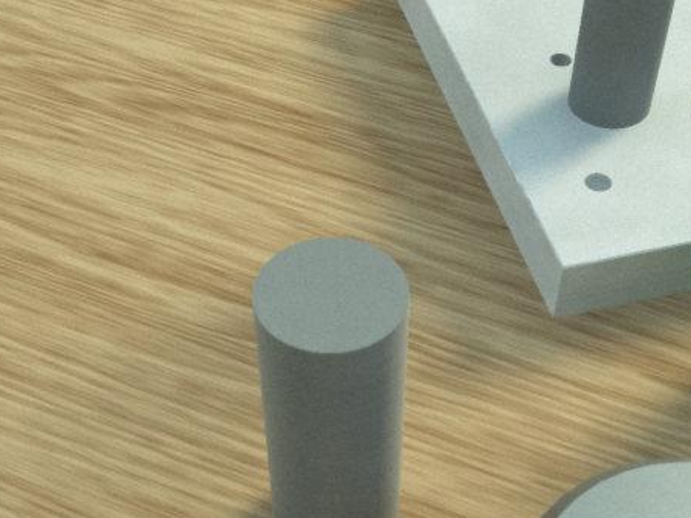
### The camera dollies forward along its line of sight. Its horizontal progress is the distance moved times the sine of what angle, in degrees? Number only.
44

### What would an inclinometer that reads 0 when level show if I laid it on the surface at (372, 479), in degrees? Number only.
90

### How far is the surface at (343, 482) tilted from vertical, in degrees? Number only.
0

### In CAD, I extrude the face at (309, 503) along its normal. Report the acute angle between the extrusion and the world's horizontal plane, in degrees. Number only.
0

